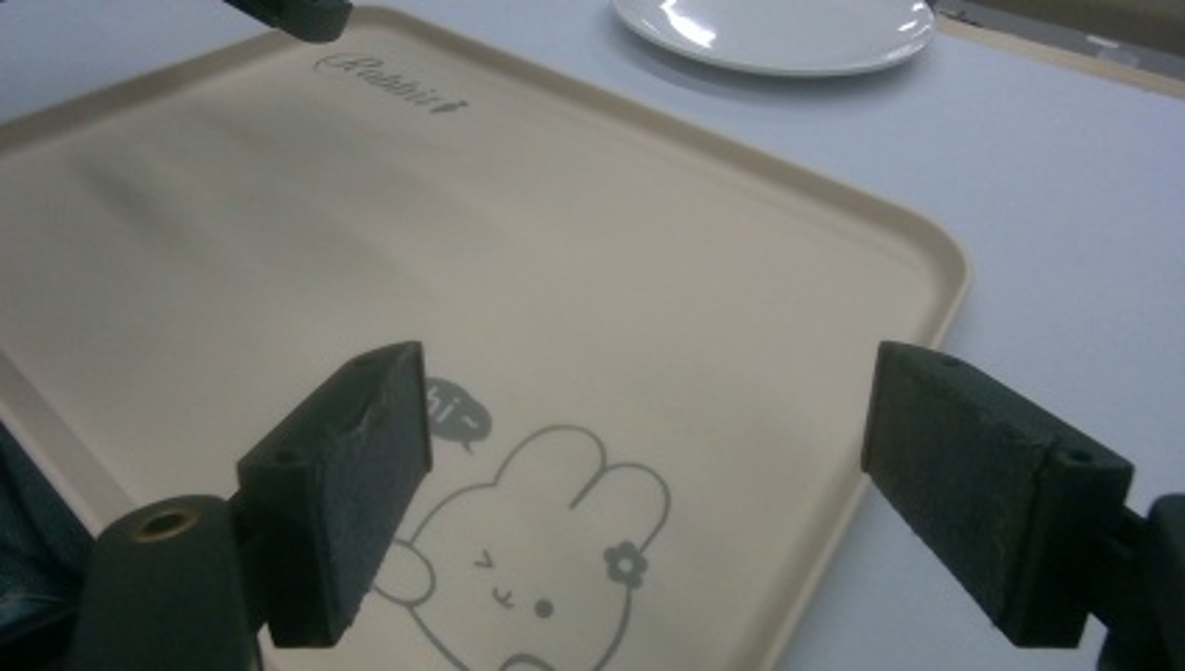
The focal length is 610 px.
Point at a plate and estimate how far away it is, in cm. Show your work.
Pixel: (786, 37)
Edge pixels: (649, 39), (929, 39)
Apparent size = 929 - 649 = 280 px
Physical size ≈ 16.1 cm
Distance from the camera = focal length * physical size / apparent size = 610 * 16.1 / 280 = 35.1 cm
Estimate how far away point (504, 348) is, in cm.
20.5
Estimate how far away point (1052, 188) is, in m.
0.28
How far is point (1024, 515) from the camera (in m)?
0.07
